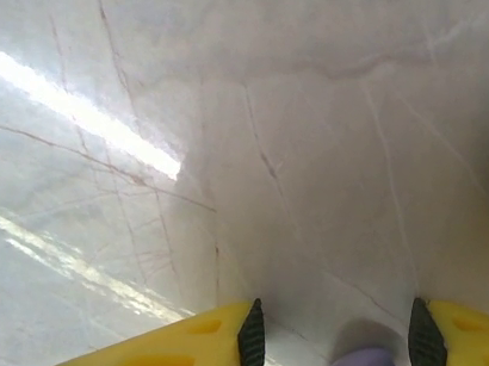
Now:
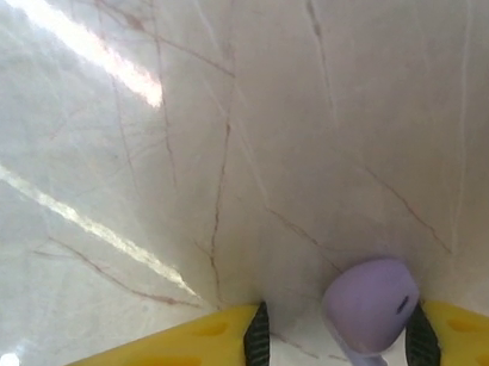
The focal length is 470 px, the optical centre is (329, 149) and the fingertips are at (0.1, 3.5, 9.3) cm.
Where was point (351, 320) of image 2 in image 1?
out of view
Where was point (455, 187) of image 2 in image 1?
[409, 282]
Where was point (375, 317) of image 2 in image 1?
out of view
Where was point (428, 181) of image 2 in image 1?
[386, 279]
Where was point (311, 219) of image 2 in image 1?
[296, 318]
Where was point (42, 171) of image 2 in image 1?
[81, 294]
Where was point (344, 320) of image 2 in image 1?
out of view
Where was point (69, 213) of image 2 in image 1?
[103, 325]
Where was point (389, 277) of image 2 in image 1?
[369, 364]
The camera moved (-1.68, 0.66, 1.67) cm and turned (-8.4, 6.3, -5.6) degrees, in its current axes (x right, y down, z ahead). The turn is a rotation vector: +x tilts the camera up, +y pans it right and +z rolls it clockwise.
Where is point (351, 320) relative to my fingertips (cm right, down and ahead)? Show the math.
Match in image 1: out of view, so can't triangulate
Depth ~ 8.2 cm
Right of the camera = (x - centre x) * depth / focal length = (351 - 329) * 8.2 / 470 = 0.4 cm
Down from the camera = (y - centre y) * depth / focal length = (320 - 149) * 8.2 / 470 = 3.0 cm
From the fingertips = (right, down, depth) - fingertips = (0.4, 3.0, 8.2) - (0.1, 3.5, 9.3) = (0.3, -0.5, -1.1) cm
Between the fingers? yes
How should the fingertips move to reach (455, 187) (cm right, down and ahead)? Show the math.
Match in image 1: (409, 282)
Lens distortion: small
Without the rotation = (409, 282) rotated by (8.4, -6.3, 5.6) degrees = (346, 213)
Disparity in x = 346 - 455 = -109 px
Pixels from centre = 346 - 329 = 17 px
Depth = (focal length * move right - pixels from centre * move ahead) / disparity = (470 * (-1.68) - 17 * 1.67) / (-109) = (-789.6 - 28.39) / (-109) = -817.99 / (-109) = 7.5 cm
Right of the camera = (x - centre x) * depth / focal length = (455 - 329) * 7.5 / 470 = 2.0 cm
Down from the camera = (y - centre y) * depth / focal length = (187 - 149) * 7.5 / 470 = 0.6 cm
From the fingertips = (right, down, depth) - fingertips = (2.0, 0.6, 7.5) - (0.1, 3.5, 9.3) = (1.9, -2.9, -1.8) cm
Between the fingers? no
